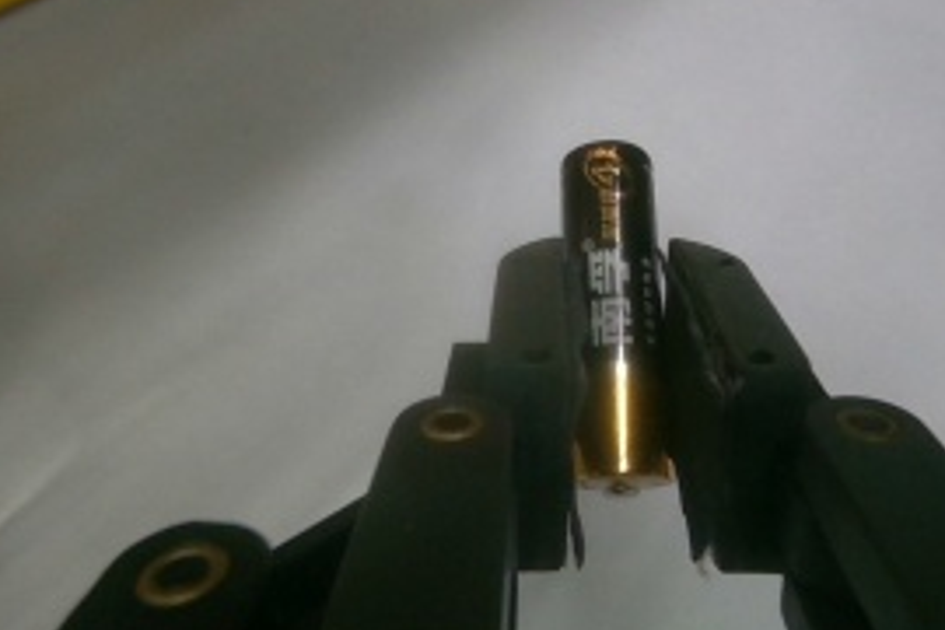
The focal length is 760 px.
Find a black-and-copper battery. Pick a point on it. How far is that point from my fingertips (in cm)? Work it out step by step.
Where the fingertips would meet: pixel (607, 310), depth ~ 11.4 cm
Black-and-copper battery: pixel (621, 463), depth ~ 8.6 cm
Forward = object depth - fingertip depth = 8.6 - 11.4 = -2.8 cm
Right of the fingertips ~ -0.1 cm
Down from the fingertips ~ 1.6 cm
Straight-line distance = sqrt(forward**2 + right**2 + down**2) = sqrt((-2.8)**2 + (-0.1)**2 + 1.6**2) = 3.2 cm
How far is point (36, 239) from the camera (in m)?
0.139
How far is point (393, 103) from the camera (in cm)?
16.8
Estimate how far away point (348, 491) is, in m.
0.135
